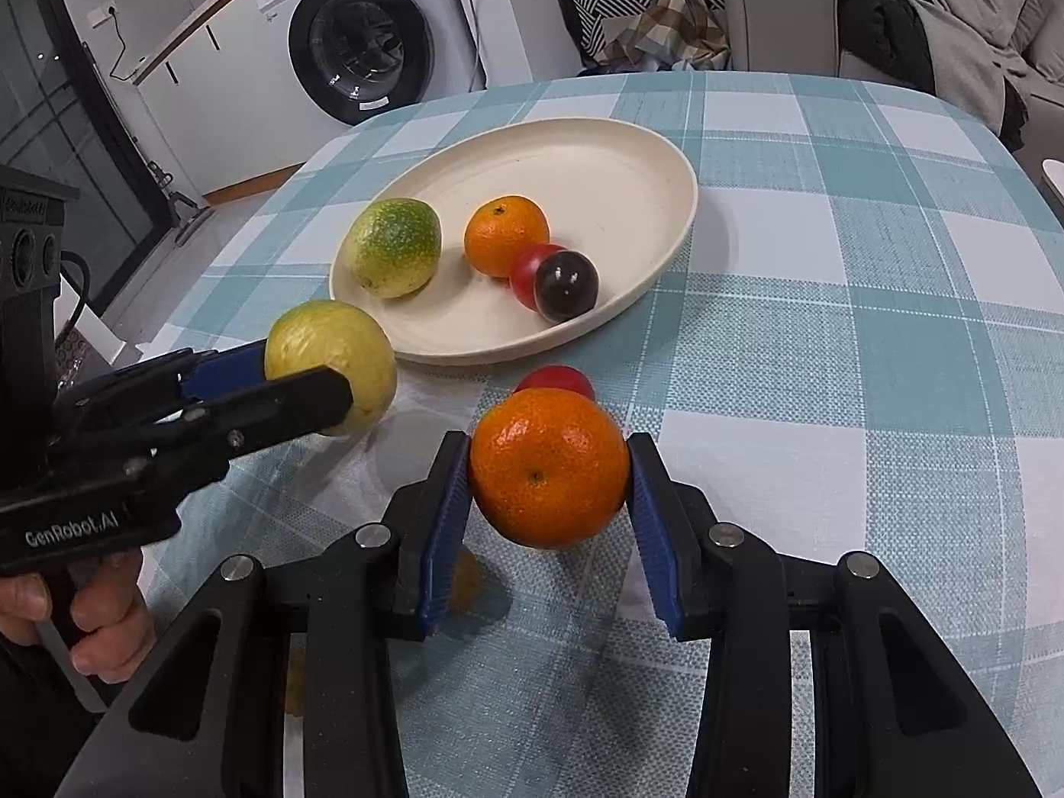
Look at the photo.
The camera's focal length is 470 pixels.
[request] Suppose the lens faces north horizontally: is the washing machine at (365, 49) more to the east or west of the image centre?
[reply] West
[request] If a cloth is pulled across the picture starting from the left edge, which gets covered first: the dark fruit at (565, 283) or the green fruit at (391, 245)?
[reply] The green fruit
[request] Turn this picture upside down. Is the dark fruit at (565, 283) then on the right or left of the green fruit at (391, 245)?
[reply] Left
